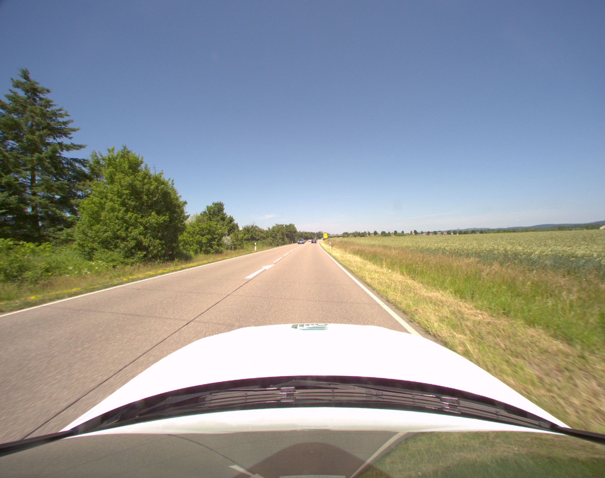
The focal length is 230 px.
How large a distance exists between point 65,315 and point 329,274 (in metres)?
7.70

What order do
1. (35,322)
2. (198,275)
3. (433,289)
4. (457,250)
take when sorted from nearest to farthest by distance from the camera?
(35,322) → (433,289) → (198,275) → (457,250)

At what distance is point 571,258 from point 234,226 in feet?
132

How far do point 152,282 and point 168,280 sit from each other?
0.52 m

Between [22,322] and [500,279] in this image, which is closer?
[22,322]

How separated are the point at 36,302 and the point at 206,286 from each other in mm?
3779

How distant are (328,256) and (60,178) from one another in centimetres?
2438

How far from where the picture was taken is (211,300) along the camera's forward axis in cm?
564

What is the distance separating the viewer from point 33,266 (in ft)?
29.6

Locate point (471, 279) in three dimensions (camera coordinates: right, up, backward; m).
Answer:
(5.37, -1.34, -7.38)

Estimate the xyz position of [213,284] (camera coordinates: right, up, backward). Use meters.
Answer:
(-3.14, -1.57, -7.61)

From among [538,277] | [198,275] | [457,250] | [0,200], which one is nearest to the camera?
[538,277]

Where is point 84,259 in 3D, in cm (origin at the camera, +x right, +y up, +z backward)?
(-1247, -123, -1268)

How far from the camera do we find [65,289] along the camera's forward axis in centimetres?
703

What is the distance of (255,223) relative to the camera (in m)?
46.0

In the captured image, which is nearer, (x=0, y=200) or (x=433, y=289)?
(x=433, y=289)

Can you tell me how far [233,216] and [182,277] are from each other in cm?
3407

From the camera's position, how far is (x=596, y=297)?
4461 millimetres

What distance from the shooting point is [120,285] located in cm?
769

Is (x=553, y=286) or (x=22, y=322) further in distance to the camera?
(x=553, y=286)

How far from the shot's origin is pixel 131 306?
518 centimetres

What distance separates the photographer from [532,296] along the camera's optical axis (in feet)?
16.6

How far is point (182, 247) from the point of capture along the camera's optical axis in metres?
20.1
